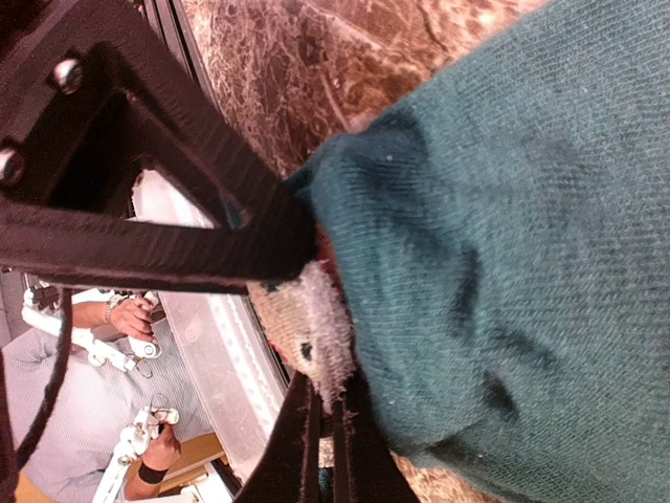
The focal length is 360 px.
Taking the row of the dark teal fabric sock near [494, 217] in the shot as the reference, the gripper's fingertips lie below it.
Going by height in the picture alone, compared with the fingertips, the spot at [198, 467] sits lower.
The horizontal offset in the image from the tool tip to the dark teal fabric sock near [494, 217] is 2.4 centimetres to the right.
